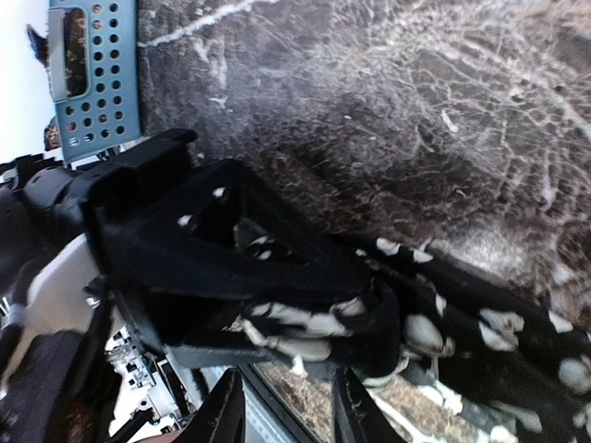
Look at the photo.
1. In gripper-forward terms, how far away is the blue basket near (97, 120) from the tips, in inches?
7.8 in
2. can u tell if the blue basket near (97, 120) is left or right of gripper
Left
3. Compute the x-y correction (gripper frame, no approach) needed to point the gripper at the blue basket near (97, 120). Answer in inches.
Left: 6.9 in, up: 2.6 in
